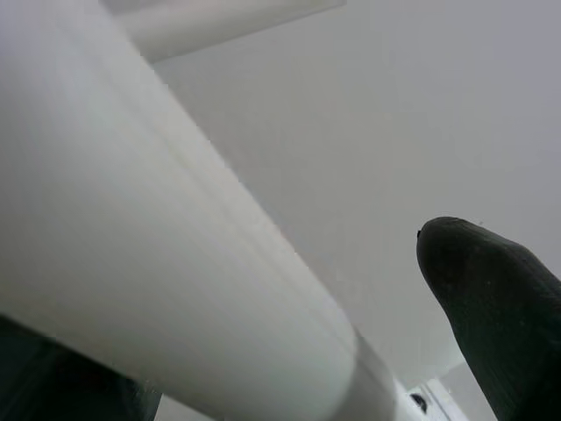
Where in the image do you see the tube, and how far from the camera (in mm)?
(158, 264), 68 mm

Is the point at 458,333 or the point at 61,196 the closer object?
the point at 61,196

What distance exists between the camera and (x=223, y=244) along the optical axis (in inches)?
3.05

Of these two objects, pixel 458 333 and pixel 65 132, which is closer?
pixel 65 132

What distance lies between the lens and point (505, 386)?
0.218 feet

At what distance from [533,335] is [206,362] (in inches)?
2.40

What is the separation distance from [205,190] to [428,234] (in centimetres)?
5.9

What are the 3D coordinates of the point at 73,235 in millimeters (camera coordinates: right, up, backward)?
(-36, -5, -61)

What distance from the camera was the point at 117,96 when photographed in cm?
8.4

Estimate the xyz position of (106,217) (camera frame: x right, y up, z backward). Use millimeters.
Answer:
(-31, -2, -64)

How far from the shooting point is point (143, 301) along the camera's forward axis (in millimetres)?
67

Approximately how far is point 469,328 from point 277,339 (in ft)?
0.14

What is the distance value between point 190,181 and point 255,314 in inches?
1.41

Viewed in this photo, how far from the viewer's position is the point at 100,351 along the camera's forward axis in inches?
2.64

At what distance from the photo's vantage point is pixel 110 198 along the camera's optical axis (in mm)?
65

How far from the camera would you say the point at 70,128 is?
63 mm

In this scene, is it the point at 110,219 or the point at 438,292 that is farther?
the point at 438,292

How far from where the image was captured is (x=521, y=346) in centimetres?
6.2
